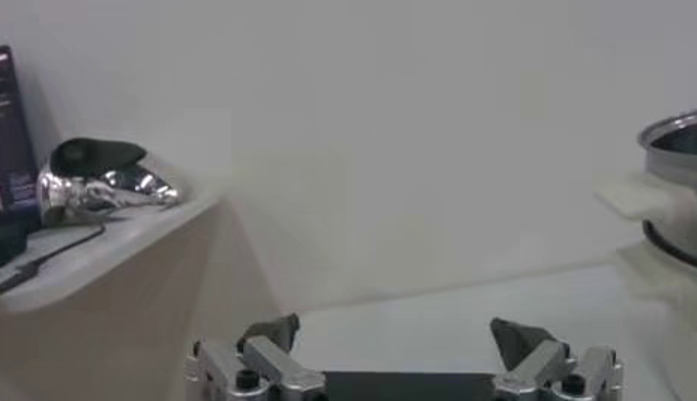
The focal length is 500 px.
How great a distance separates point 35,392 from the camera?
83.2 centimetres

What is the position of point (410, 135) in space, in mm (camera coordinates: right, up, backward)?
(84, 86, -656)

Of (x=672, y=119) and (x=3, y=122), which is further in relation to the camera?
(x=3, y=122)

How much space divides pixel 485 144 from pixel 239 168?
1.111 feet

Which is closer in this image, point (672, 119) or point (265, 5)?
point (672, 119)

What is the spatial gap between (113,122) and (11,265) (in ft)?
0.90

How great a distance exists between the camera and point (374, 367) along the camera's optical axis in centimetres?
54.8

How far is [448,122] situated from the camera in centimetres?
64.5

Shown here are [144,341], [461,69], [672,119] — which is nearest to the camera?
[672,119]

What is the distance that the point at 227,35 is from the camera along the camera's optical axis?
663 mm

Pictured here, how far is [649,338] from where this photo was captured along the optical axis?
47.7cm

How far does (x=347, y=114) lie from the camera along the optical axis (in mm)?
662

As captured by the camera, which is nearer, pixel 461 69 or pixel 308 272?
pixel 461 69

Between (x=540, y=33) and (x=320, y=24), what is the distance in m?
0.28

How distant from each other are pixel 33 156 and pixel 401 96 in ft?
1.68

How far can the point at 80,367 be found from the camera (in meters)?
0.81

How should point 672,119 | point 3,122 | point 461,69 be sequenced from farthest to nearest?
point 3,122, point 461,69, point 672,119

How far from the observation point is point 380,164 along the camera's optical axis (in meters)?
0.67

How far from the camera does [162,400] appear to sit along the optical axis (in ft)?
2.63

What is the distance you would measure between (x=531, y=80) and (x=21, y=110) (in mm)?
682

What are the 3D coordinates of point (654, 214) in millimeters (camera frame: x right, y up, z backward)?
(196, -9, -304)

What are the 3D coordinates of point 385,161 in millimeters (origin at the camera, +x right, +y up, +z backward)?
(51, 53, -668)

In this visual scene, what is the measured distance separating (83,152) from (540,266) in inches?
24.46
